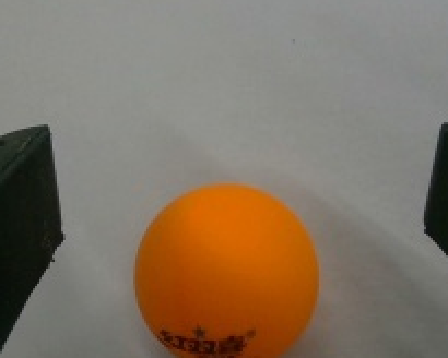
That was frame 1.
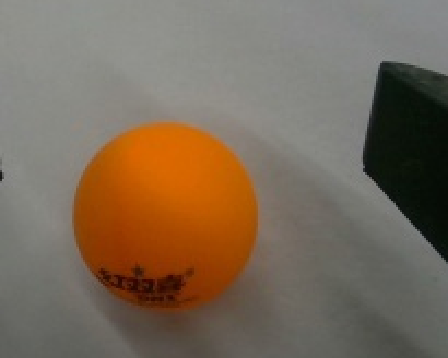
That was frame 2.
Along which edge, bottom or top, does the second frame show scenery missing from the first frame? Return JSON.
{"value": "bottom"}

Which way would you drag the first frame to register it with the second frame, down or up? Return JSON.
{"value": "up"}

